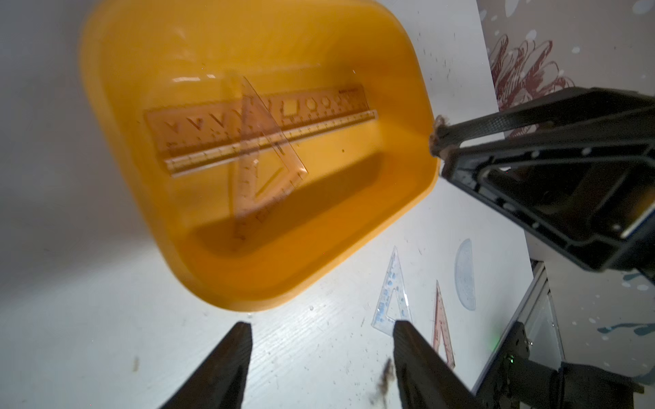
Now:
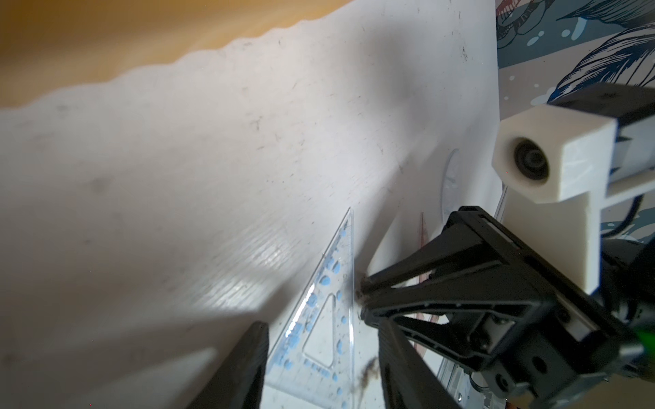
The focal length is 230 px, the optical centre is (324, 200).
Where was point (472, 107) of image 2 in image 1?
[484, 210]
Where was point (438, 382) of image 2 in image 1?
on the gripper
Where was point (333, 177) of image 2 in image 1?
[379, 254]
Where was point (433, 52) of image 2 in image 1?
[443, 183]
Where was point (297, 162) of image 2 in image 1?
[364, 246]
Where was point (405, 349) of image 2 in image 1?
on the gripper
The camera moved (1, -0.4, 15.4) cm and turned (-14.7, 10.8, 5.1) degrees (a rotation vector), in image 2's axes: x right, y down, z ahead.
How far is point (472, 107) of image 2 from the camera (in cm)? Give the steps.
In image 1: (484, 210)
Lens distortion: small
Corrected for the turn = (484, 210) rotated by (14.7, -10.8, -5.1) degrees = (428, 141)
Parallax in x = 428 − 472 = -44 px
Pixels from centre = 428 − 324 = 104 px
Depth = (focal length × move right − pixels from centre × move ahead) ÷ parallax = (230 × 1 − 104 × 15.4) ÷ (-44) = (230 − 1601.6) ÷ (-44) = -1371.6 ÷ (-44) = 31.2 cm
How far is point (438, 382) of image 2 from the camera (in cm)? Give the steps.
In image 1: it moves with the camera, so can't triangulate
Estimated depth ≈ 6.4 cm
